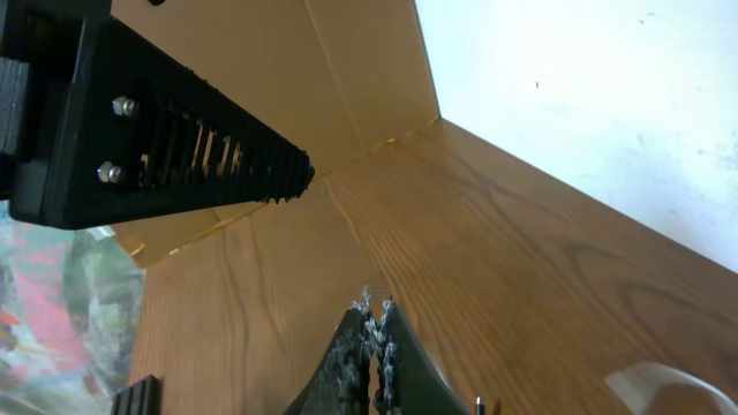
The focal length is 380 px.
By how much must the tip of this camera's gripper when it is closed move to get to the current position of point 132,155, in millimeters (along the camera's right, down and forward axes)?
(-72, -50, 20)

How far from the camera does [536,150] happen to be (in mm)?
667

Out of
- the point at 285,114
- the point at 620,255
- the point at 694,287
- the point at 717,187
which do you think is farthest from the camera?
the point at 285,114

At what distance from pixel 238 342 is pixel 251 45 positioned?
0.553 m

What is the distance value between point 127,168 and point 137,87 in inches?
0.99

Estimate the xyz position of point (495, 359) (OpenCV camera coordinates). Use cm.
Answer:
(15.5, 18.4, 44.6)

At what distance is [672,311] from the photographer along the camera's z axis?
42.2 centimetres

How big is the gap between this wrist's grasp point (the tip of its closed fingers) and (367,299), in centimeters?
49.9

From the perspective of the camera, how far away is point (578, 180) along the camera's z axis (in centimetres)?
60.7

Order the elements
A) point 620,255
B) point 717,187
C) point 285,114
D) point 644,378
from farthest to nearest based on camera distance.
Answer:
point 285,114, point 620,255, point 717,187, point 644,378

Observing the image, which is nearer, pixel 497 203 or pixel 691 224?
pixel 691 224

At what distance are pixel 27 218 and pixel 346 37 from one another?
0.772 metres

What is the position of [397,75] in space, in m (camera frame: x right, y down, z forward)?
(0.073, -0.300, 0.863)

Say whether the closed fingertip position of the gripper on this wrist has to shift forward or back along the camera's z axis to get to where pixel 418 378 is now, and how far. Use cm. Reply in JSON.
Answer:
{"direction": "back", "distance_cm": 3.4}

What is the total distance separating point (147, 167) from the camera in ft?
0.391

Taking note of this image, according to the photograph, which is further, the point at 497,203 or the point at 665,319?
the point at 497,203

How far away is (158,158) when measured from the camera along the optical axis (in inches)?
4.73

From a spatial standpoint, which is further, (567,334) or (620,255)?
(620,255)

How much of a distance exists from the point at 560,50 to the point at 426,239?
343mm

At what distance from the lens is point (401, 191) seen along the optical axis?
0.769 metres

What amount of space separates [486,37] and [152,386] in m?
0.785

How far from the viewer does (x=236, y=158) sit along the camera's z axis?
0.424 ft

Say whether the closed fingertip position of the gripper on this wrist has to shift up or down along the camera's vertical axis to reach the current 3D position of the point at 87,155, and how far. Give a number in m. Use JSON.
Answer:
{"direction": "up", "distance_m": 0.049}

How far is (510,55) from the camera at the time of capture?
2.008 feet

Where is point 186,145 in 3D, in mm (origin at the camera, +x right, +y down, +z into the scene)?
(-60, -20, 124)

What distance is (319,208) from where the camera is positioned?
32.32 inches

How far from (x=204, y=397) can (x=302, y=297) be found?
198 mm
